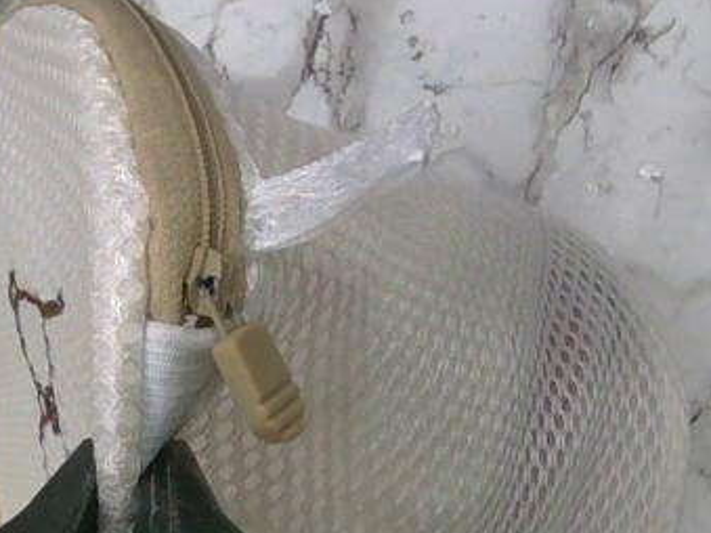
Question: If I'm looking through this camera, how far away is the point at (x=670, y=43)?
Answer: approx. 14 in

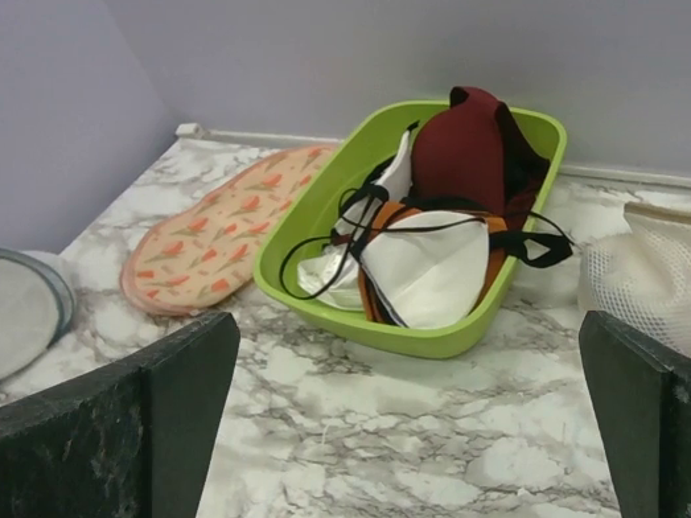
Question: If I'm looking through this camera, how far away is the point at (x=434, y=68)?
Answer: approx. 28 in

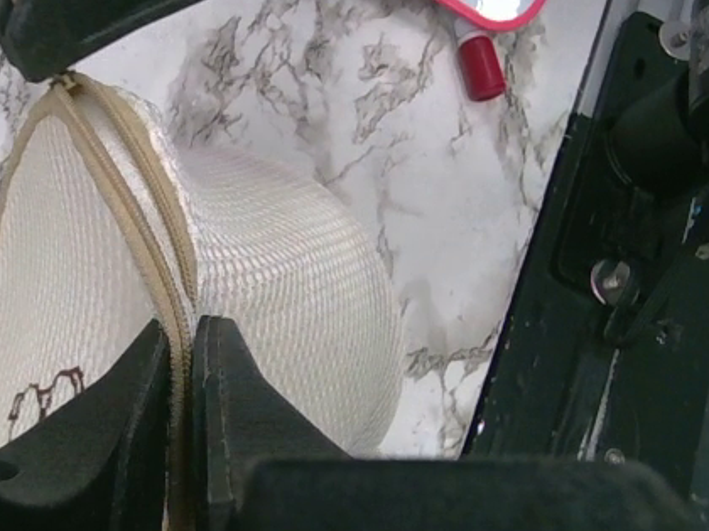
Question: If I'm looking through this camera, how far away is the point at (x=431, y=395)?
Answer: approx. 16 in

